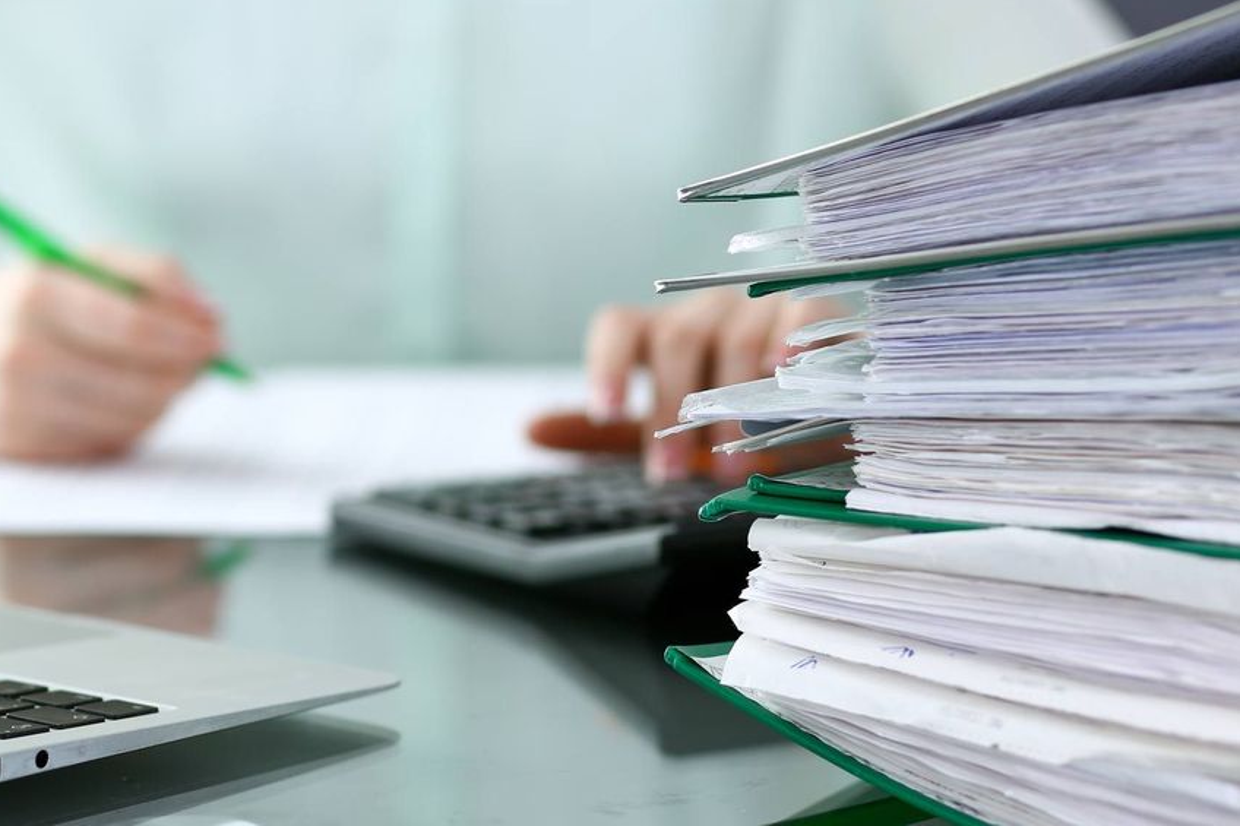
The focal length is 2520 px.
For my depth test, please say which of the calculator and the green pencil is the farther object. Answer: the green pencil
